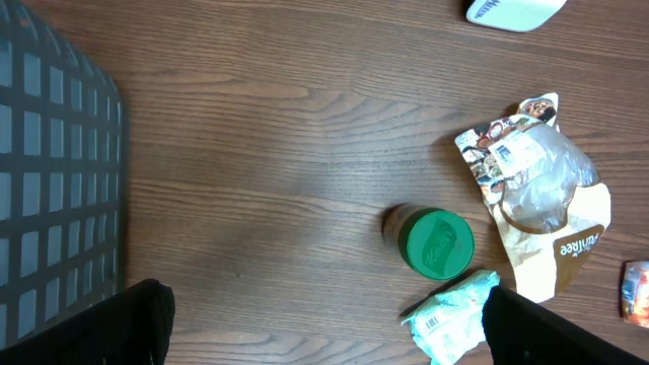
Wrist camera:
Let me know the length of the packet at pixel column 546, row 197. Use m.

0.19 m

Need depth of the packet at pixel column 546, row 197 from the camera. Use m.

0.36 m

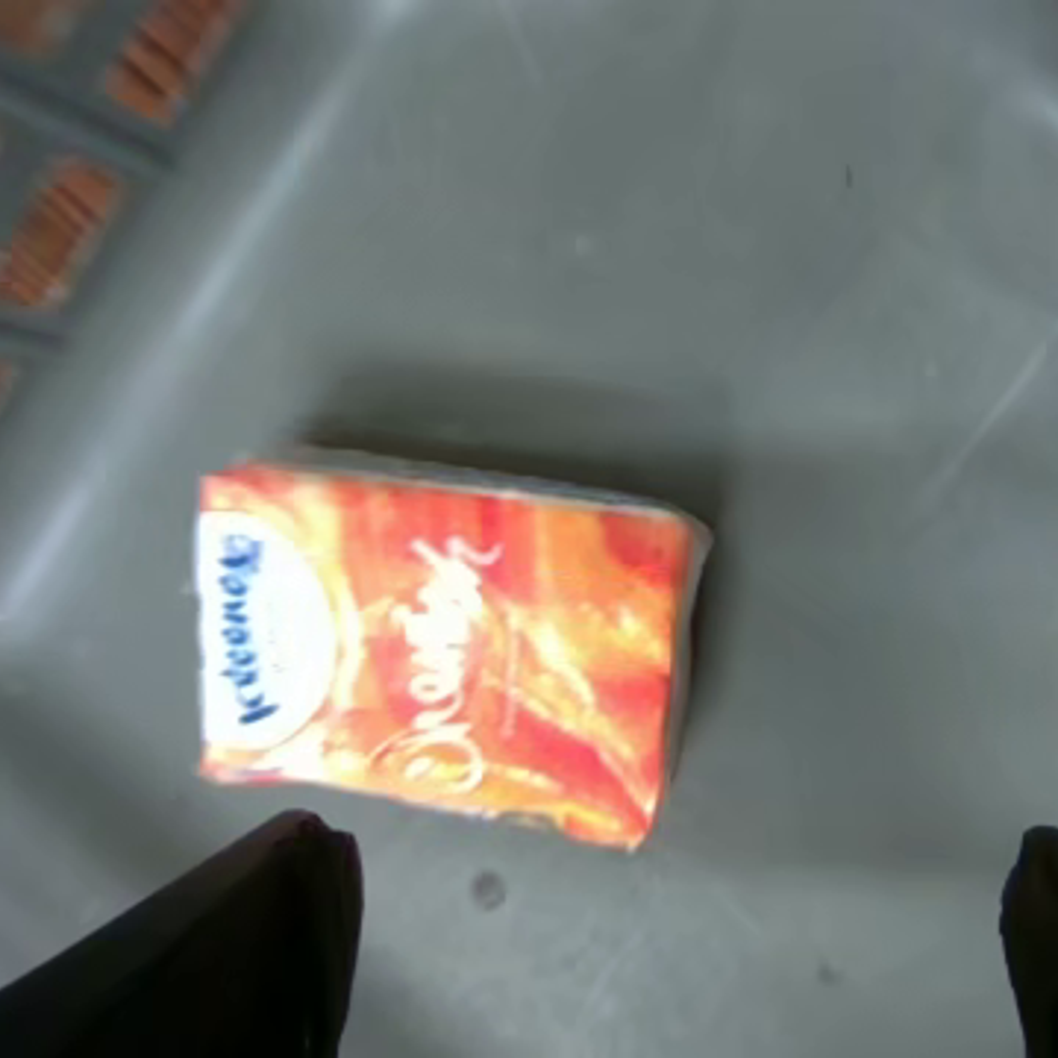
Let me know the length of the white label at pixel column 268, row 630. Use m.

0.04 m

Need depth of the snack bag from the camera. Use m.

0.14 m

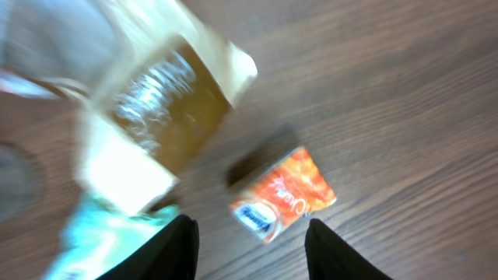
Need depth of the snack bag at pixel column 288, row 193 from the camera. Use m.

0.19 m

